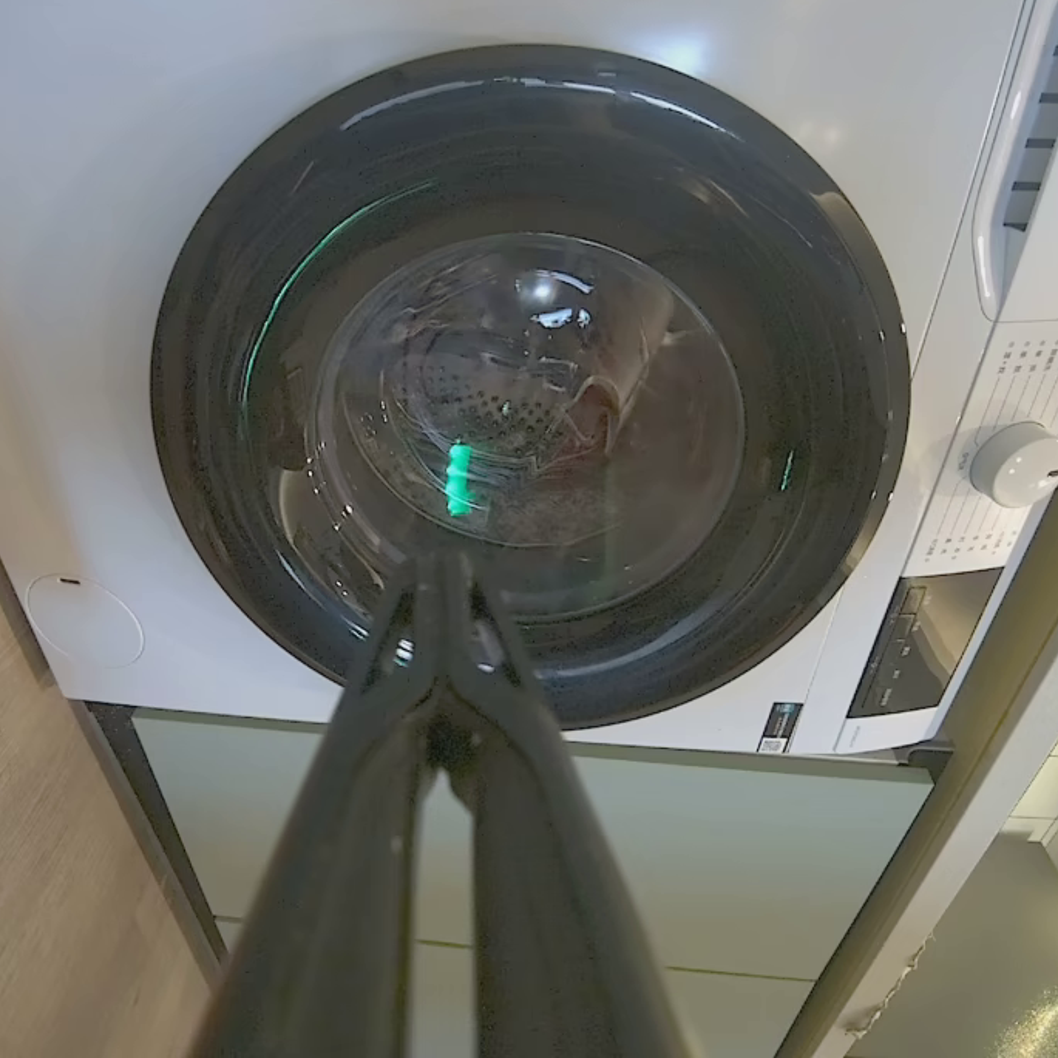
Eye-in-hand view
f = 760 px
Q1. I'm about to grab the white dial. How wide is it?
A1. About 56 mm across.

